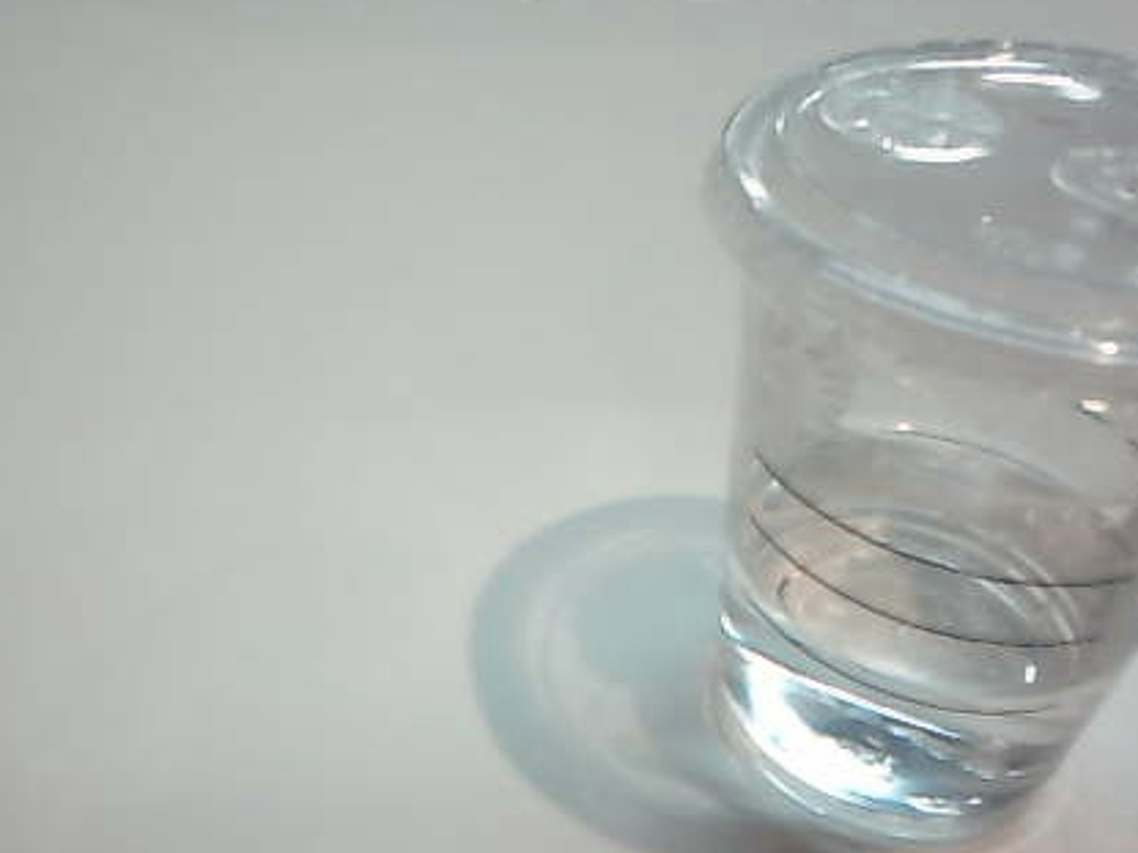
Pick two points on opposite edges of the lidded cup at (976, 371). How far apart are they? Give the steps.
True size ≈ 14.5 cm
Opposite edges: (962, 844), (986, 41)
Size in the image = √((986 − 962)² + (844 − 41)²) = 803 px
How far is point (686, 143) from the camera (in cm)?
47.0
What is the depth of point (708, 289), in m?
0.391
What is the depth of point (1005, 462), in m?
0.171
